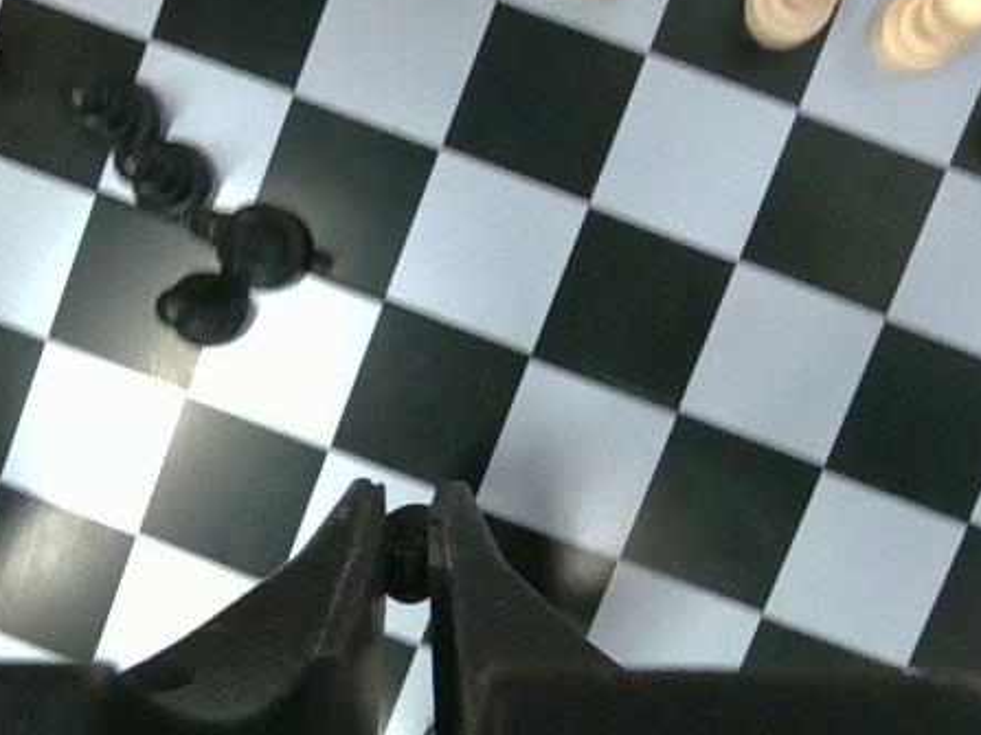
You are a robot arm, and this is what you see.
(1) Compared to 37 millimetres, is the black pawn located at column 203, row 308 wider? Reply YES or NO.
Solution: NO
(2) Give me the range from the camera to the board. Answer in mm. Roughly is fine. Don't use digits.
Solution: one hundred eighty-nine millimetres
